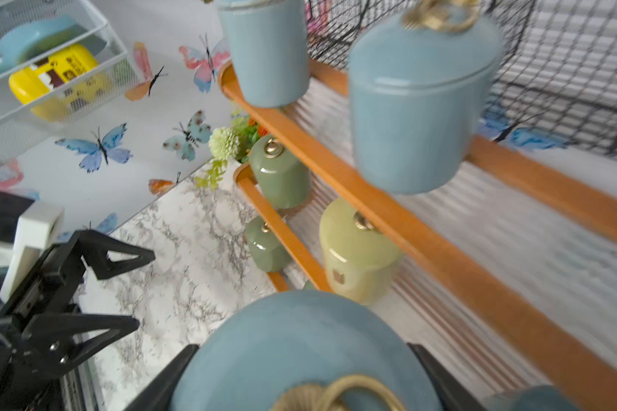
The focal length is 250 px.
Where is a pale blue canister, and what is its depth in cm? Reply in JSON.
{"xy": [424, 60], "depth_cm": 11.4}
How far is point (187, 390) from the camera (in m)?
0.065
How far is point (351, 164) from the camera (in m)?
0.200
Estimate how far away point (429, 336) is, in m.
0.373
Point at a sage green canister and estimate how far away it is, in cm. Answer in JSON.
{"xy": [281, 173], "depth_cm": 30.2}
